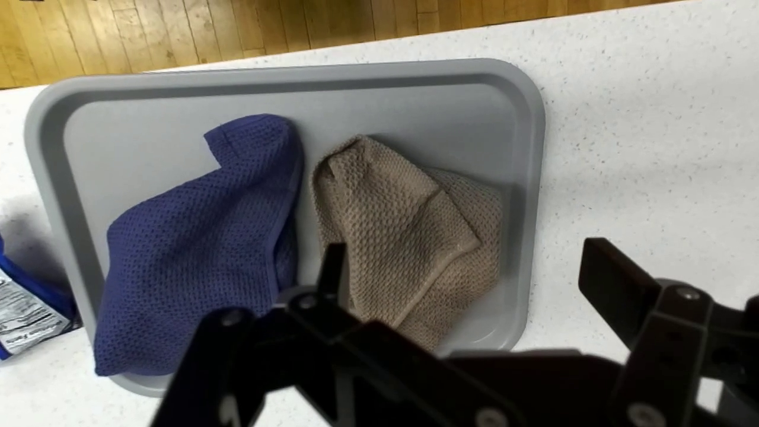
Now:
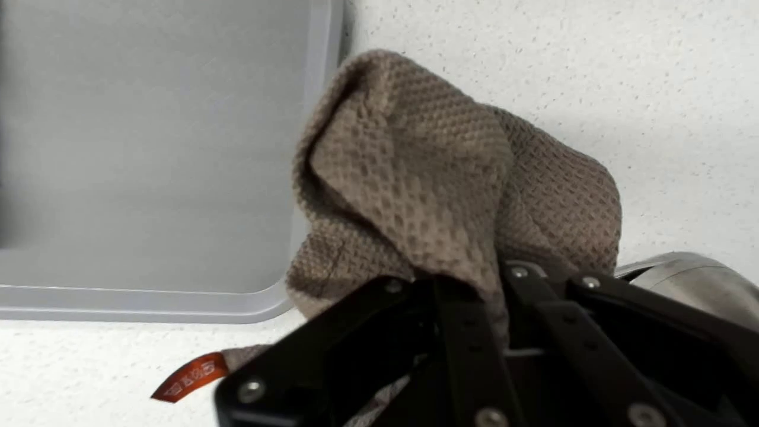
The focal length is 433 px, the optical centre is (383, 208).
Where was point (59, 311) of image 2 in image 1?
hidden
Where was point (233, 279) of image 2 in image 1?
[459, 332]
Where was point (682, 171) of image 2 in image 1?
out of view
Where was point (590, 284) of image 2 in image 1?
on the gripper
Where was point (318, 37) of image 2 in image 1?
[521, 141]
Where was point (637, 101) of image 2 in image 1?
out of view
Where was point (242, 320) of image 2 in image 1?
hidden
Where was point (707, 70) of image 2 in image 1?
out of view
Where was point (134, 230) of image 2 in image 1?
hidden
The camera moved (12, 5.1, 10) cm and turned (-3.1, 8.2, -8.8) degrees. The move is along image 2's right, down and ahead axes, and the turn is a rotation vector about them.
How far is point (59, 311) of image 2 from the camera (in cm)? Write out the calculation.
Same point in image 1: hidden, so can't triangulate
Estimated depth ≈ 33.6 cm
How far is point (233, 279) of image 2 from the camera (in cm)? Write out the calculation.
Same point in image 1: (459, 332)
Lens distortion: small
With the camera's turn undone = (459, 332) rotated by (3.1, -8.2, 8.8) degrees = (378, 311)
Disparity in x = 378 - 233 = 145 px
Pixels from centre = 378 - 383 = -5 px
Depth = (focal length × move right - pixels from centre × move ahead) / disparity = (433 × 12 - (-5) × 10) / 145 = (5196 - (-50)) / 145 = 5246 / 145 = 36.2 cm
